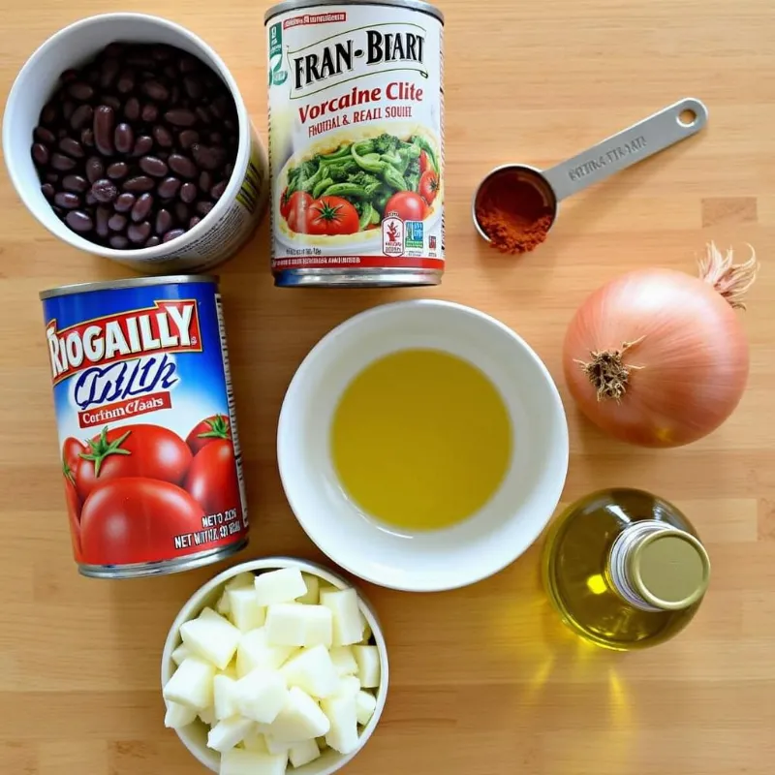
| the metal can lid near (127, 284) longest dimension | 6.7cm |
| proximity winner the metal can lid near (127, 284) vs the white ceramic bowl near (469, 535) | the metal can lid |
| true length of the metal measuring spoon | 11.2cm |
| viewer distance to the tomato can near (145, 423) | 42.2cm |
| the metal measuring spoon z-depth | 48.2cm |
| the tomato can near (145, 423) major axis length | 11.4cm |
